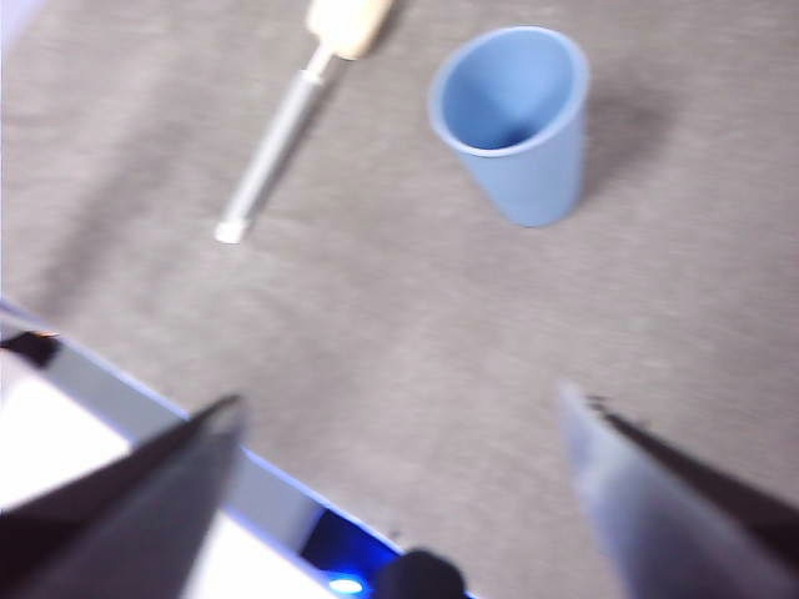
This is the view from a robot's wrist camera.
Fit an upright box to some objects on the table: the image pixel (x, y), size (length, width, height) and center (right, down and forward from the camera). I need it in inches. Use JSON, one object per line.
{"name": "blue plastic cup", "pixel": [509, 102], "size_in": [3.2, 3.2, 4.2], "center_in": [3.0, -3.8, 13.8]}

